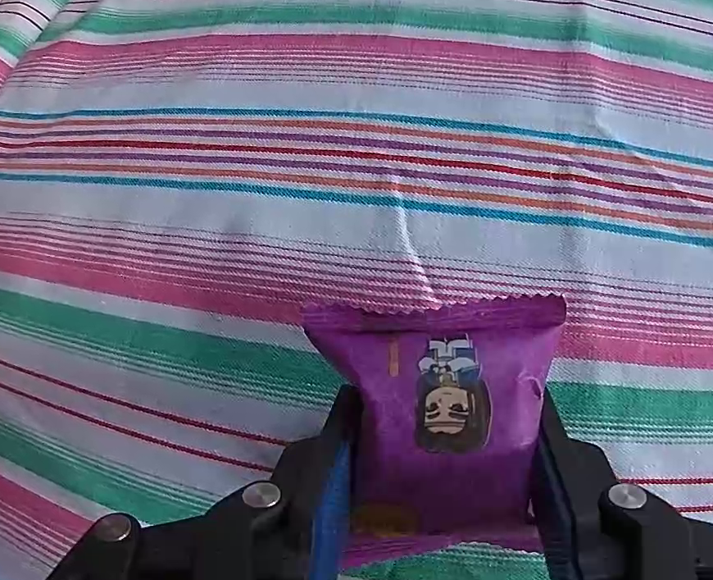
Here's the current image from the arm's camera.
[INFO] camera-to-purple snack packet at pixel column 446, row 399 distance: 3.9 inches.
